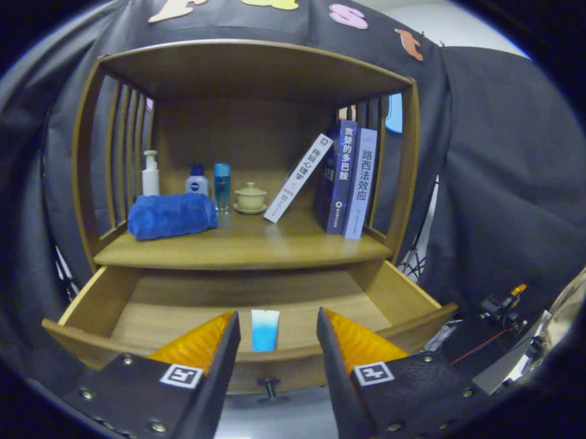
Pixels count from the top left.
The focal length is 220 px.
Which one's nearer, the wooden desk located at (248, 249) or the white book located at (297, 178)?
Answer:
the wooden desk
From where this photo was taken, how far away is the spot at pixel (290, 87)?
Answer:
43.5 centimeters
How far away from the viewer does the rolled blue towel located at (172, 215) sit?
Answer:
35.7 centimeters
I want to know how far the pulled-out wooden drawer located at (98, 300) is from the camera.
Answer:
22.3 centimeters
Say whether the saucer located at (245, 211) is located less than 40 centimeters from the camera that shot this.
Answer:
nope
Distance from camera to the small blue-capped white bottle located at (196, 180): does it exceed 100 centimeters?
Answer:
nope
